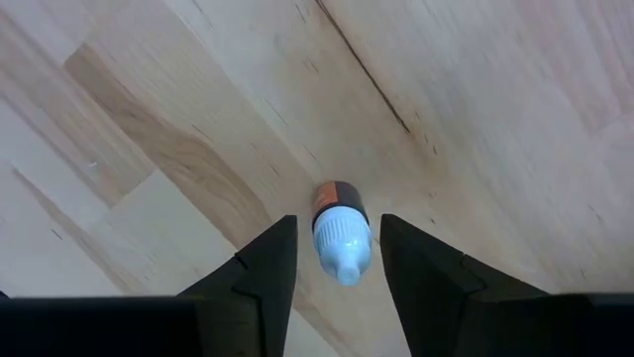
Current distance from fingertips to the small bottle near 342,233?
approx. 17mm

